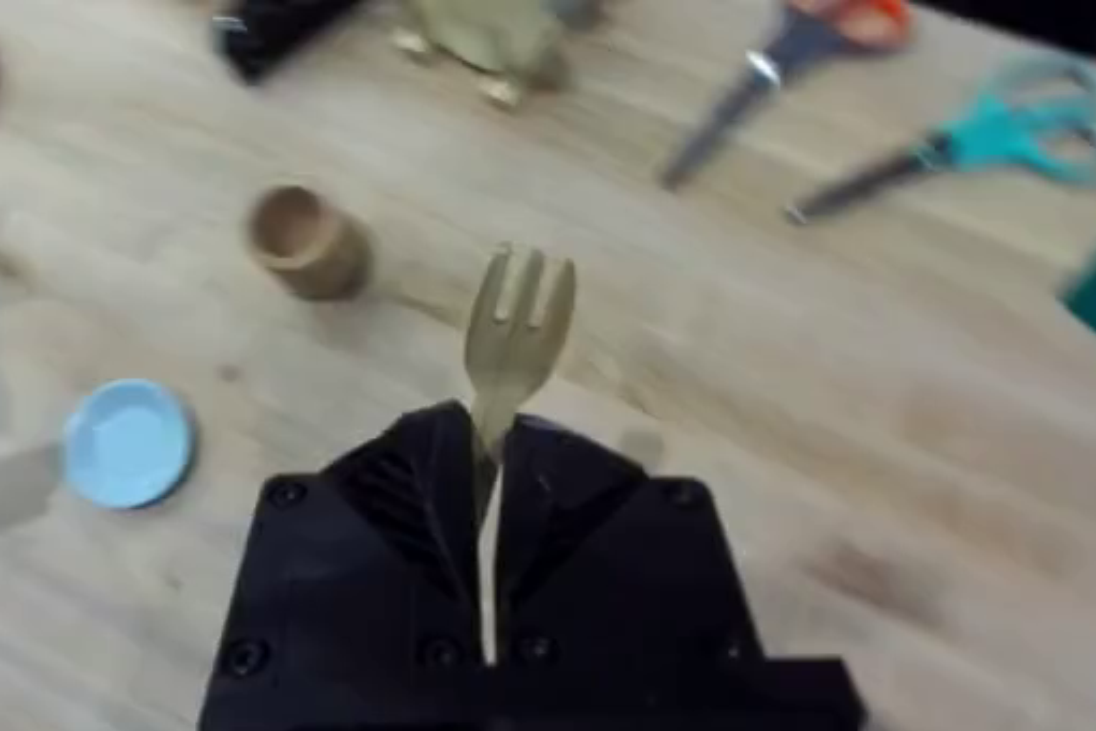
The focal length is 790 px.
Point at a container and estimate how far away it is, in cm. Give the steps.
Location: (306, 239)
Edge pixels: (254, 203), (362, 284)
Size in the image = sqrt((362 - 254)^2 + (284 - 203)^2) = 135 px
Physical size: about 8.1 cm
Depth = focal length * physical size / size in the image = 790 * 8.1 / 135 = 47.4 cm
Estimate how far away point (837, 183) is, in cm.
48.8
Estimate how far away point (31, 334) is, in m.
0.51
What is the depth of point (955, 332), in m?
0.46
